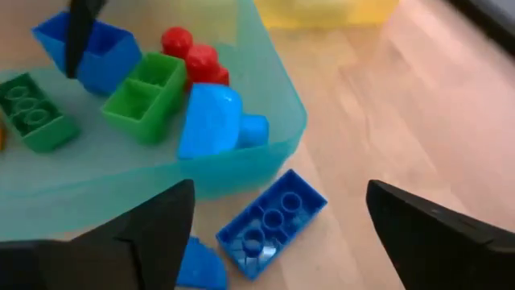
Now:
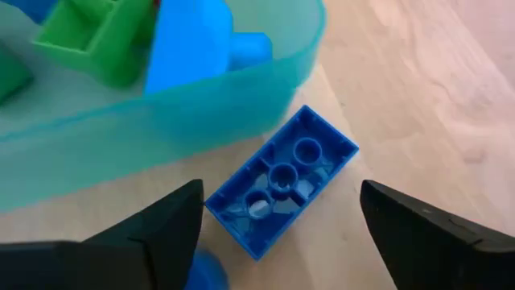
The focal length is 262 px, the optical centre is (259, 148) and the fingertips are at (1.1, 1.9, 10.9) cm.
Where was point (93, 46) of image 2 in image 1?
[144, 117]
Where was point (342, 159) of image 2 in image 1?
[315, 210]
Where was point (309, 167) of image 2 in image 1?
[292, 213]
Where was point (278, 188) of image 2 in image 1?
[268, 227]
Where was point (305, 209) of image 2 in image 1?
[288, 246]
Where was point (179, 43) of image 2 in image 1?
[206, 122]
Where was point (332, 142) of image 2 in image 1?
[309, 196]
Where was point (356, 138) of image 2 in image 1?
[325, 194]
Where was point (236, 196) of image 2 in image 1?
[237, 232]
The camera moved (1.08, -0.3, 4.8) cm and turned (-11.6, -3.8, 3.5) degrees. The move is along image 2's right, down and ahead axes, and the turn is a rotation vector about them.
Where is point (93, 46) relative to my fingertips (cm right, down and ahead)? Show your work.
Match in image 1: (144, 117)
Lens distortion: small
With the camera's turn undone = (144, 117) rotated by (11.6, 3.8, -3.5) degrees = (157, 70)
Shift in x = 157 - 93 = 64 px
Pixels from centre = 157 - 259 = -102 px
Depth = (focal length · move right - pixels from centre · move ahead) / shift = (262 · 1.08 - (-102) · 4.8) / 64 = (282.96 - (-489.6)) / 64 = 772.56 / 64 = 12.1 cm
Right of the camera = (x - centre x) · depth / focal length = (93 - 259) · 12.1 / 262 = -7.7 cm
Down from the camera = (y - centre y) · depth / focal length = (46 - 148) · 12.1 / 262 = -4.7 cm
Offset = (right, down, depth) - fingertips = (-7.7, -4.7, 12.1) - (1.1, 1.9, 10.9) = (-8.8, -6.6, 1.2) cm
Between the fingers? no
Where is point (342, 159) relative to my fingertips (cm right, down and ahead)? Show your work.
Match in image 1: (315, 210)
Lens distortion: small
With the camera's turn undone = (315, 210) rotated by (11.6, 3.8, -3.5) degrees = (334, 152)
Shift in x = 334 - 342 = -8 px, too small to triangulate
Depth by eye ≈ 11.4 cm
Right of the camera = (x - centre x) · depth / focal length = (342 - 259) · 11.4 / 262 = 3.6 cm
Down from the camera = (y - centre y) · depth / focal length = (159 - 148) · 11.4 / 262 = 0.5 cm
Offset = (right, down, depth) - fingertips = (3.6, 0.5, 11.4) - (1.1, 1.9, 10.9) = (2.5, -1.4, 0.5) cm
Between the fingers? maybe
